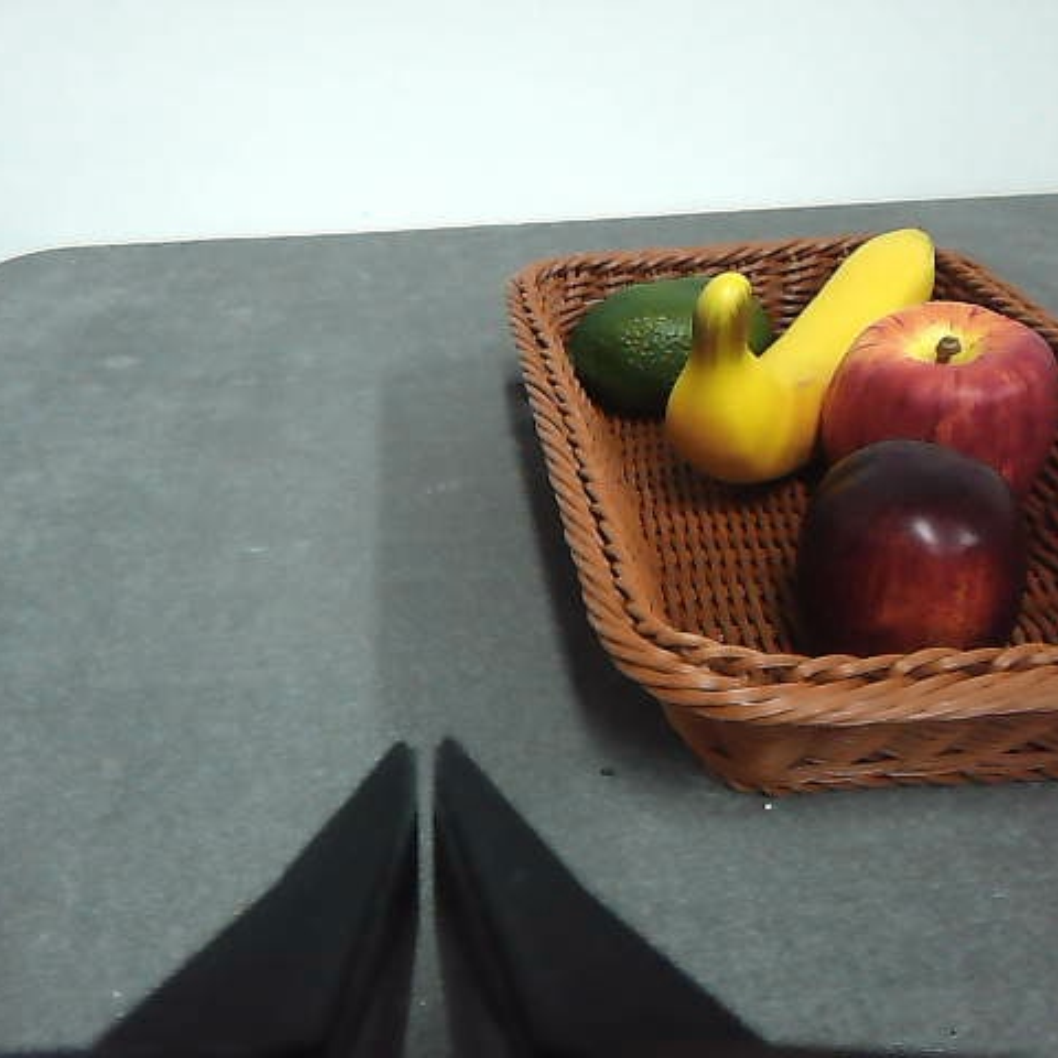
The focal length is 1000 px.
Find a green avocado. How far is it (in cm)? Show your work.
Pixel: (651, 336)
Edge pixels: (611, 408), (646, 283)
Size in the image = sqrt((646 - 611)**2 + (408 - 283)**2) = 130 px
Actual size ~ 5.3 cm
Distance from the camera = focal length * actual size / size in the image = 1000 * 5.3 / 130 = 40.8 cm
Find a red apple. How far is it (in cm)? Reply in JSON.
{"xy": [944, 386], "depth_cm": 30.5}
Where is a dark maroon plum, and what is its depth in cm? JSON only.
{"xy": [911, 545], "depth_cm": 25.6}
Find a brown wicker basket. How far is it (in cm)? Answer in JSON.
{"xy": [741, 673], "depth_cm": 21.6}
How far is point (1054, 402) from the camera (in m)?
0.31
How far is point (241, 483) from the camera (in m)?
0.41
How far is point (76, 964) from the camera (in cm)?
23.3
